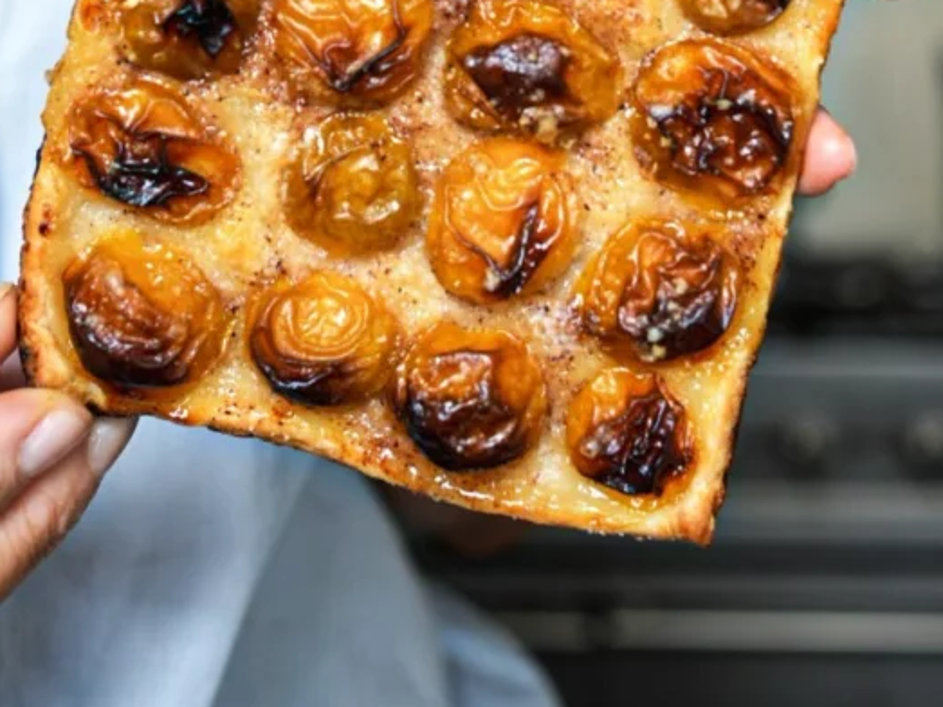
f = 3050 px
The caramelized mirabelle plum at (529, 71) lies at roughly 58.1 cm from the camera.
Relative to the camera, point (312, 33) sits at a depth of 58.1 cm.
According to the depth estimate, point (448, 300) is 58.6 cm from the camera.
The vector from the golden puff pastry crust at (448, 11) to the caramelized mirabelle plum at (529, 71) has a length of 2.1 cm.
